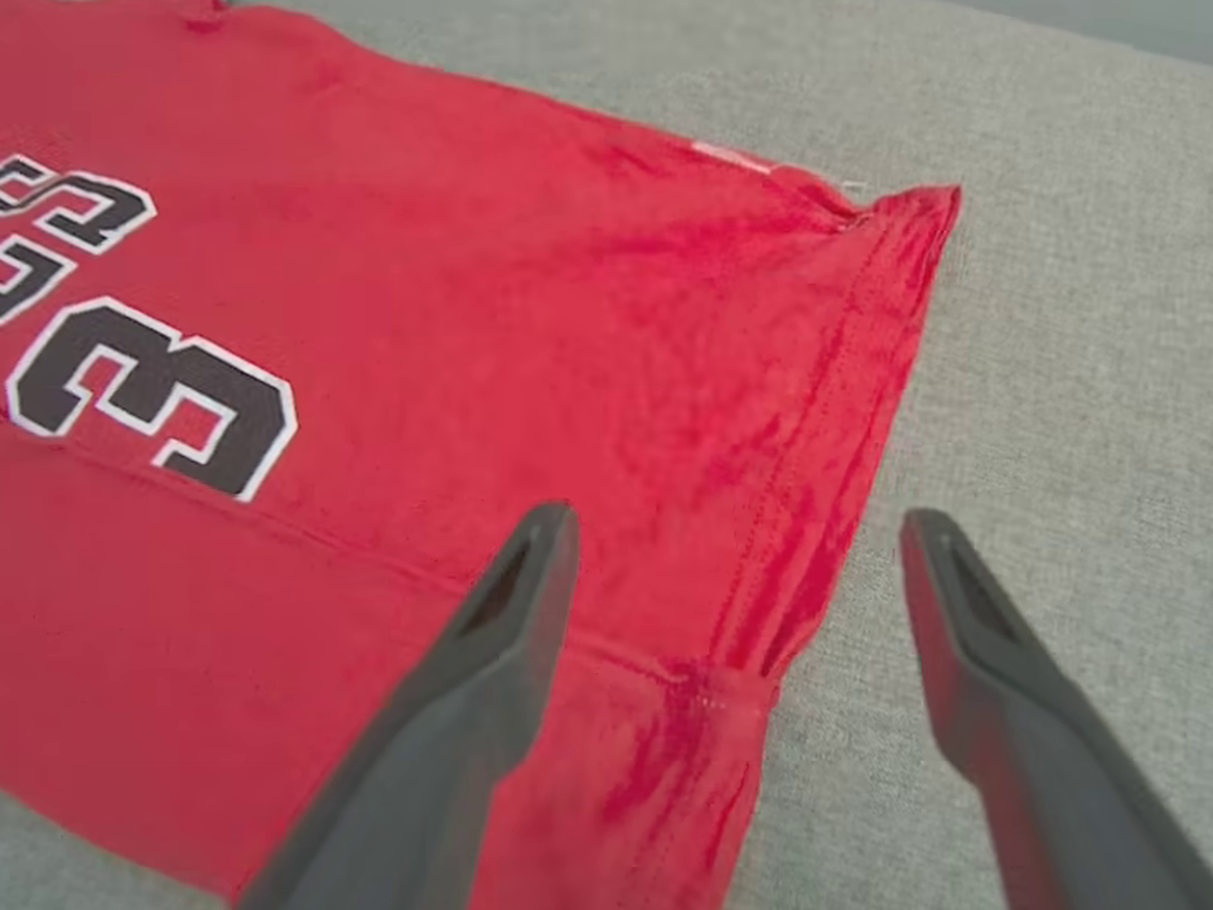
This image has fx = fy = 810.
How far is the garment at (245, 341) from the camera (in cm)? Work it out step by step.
Real size ≈ 24.7 cm
Edges: (40, 810), (373, 51)
Size in the image = √((373 − 40)² + (810 − 51)²) = 829 px
Depth = focal length × real size / size in the image = 810 × 24.7 / 829 = 24.1 cm
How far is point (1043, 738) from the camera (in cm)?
7.4
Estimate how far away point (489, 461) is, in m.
0.219
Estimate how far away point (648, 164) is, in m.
0.260
